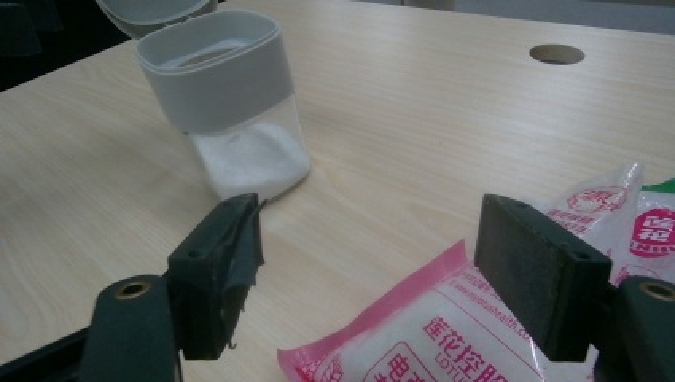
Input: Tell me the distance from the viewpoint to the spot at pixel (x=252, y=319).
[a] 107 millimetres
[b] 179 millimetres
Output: [b]
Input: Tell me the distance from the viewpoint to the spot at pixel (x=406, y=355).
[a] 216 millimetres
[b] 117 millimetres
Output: [b]
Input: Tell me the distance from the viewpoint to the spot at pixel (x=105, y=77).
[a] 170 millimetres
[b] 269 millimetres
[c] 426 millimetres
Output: [c]
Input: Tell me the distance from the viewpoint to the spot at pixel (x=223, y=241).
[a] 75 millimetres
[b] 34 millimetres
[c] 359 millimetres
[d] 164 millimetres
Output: [a]
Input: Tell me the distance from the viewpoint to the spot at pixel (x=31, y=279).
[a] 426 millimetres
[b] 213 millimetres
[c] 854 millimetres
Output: [b]
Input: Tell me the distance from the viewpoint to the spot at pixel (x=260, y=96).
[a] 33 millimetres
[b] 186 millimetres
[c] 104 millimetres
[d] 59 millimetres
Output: [b]
